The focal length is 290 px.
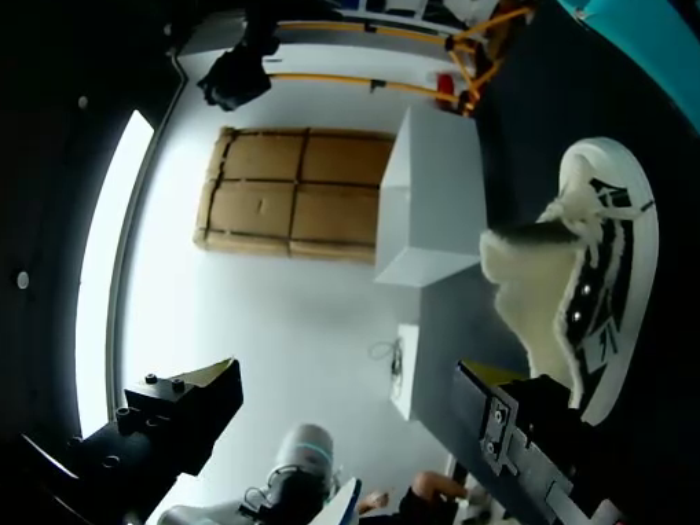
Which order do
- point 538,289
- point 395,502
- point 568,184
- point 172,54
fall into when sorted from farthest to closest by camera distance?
point 172,54
point 395,502
point 538,289
point 568,184

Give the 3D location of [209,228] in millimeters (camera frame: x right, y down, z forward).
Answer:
(-825, -199, 1567)

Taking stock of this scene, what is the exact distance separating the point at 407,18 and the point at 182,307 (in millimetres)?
2575

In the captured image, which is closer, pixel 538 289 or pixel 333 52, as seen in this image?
pixel 538 289

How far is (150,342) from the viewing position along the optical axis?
5.045ft

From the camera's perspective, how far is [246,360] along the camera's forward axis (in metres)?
1.56

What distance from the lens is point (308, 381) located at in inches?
61.64

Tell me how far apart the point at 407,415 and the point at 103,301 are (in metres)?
1.93

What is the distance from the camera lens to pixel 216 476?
1.37 m

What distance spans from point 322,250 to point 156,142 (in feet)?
5.43

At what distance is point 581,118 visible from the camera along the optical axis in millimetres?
212

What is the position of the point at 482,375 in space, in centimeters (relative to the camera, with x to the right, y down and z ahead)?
(4.7, 4.0, 9.1)

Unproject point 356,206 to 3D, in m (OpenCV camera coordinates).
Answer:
(0.037, -0.307, 1.584)

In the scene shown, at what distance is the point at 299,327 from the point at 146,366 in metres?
1.12

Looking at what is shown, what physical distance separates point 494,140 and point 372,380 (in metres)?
1.46

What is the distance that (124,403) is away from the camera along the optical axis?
1.43 metres

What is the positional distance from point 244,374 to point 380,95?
2.09 m

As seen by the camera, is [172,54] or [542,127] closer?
[542,127]

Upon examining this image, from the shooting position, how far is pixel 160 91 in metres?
1.91

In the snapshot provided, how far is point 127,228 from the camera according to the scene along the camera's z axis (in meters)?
1.63

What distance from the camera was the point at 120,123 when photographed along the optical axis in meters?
1.33

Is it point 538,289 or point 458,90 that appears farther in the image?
point 458,90

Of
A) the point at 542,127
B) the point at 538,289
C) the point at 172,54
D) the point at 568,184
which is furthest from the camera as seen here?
the point at 172,54
